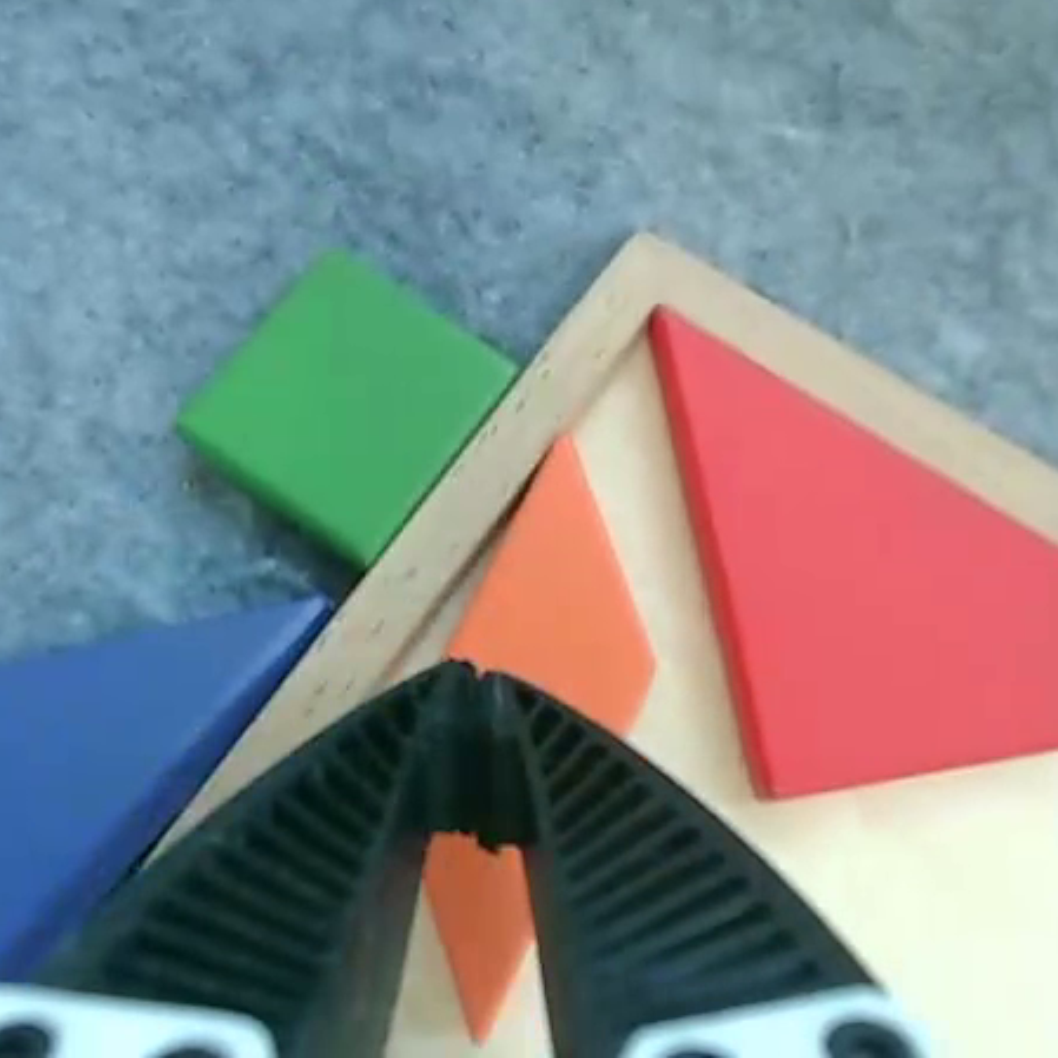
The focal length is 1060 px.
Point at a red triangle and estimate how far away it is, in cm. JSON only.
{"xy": [894, 566], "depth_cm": 13.8}
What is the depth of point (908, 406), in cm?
14.7
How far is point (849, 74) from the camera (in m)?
0.175
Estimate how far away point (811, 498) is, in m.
0.141
